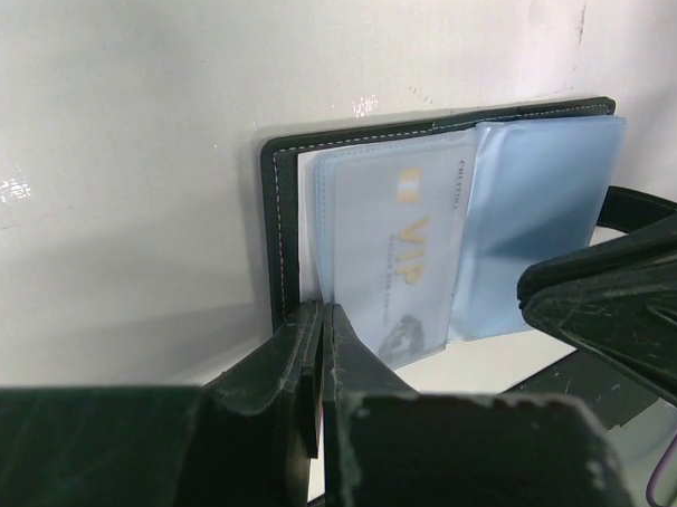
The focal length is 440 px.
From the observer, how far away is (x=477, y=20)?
143 millimetres

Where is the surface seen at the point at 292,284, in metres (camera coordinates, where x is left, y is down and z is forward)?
(0.015, 0.010, 0.144)

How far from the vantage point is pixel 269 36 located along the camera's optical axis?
11.5 cm

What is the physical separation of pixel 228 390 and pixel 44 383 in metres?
0.086

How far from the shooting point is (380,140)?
13.8 cm

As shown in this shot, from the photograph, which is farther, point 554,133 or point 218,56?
point 554,133

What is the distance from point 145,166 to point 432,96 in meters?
0.094

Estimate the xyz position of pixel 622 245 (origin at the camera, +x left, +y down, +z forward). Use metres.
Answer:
(-0.095, -0.003, 0.145)

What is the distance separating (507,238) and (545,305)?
0.137ft

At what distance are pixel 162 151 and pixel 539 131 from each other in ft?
0.431

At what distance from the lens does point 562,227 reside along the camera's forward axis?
188 millimetres

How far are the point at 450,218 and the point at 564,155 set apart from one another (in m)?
0.055

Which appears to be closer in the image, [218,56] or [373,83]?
[218,56]

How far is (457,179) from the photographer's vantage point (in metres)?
0.155

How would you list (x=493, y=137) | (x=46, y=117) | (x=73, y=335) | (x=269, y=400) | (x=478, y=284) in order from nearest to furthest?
(x=269, y=400) → (x=46, y=117) → (x=73, y=335) → (x=493, y=137) → (x=478, y=284)

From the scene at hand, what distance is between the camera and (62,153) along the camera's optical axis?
0.339 feet

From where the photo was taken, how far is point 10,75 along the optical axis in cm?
9.3

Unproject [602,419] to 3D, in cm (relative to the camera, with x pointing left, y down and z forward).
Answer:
(-22.1, 13.9, 35.9)

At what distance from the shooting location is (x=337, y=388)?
75 millimetres

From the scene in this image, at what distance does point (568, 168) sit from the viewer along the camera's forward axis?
17.5cm

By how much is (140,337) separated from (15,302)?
0.112 feet

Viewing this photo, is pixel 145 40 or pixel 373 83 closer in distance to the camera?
pixel 145 40

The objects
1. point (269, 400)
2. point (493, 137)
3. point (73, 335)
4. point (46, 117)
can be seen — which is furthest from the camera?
point (493, 137)
